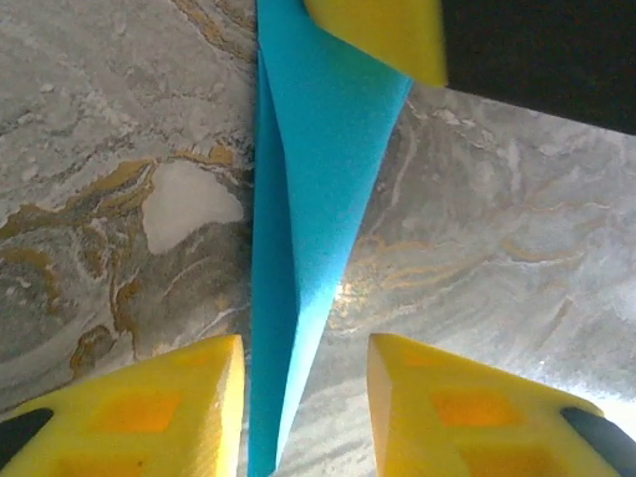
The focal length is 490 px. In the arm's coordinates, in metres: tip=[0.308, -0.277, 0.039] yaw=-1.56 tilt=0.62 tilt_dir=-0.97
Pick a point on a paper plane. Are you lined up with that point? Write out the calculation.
Paper plane: at (316, 166)
Where the gripper would land if lowered straight down: (255, 322)
Gap right in the image ~ 0.016 m
Gap up in the image ~ 0.036 m
Image right, in the arm's axes = (cos(yaw), sin(yaw)) = (cos(-1.56), sin(-1.56)) = (0.011, -1.000)
Image up, in the arm's axes = (-sin(yaw), cos(yaw)) = (1.000, 0.011)
Move = gap right * image right + gap up * image up = 0.016 * (0.011, -1.000) + 0.036 * (1.000, 0.011) = (0.036, -0.016) m
New position = tip + move = (0.308, -0.277) + (0.036, -0.016) = (0.344, -0.293) m
Length of the move = sqrt(0.036**2 + (-0.016)**2) = 0.039 m
Lined up (within 0.02 m)? 0.039 >= 0.02, so no
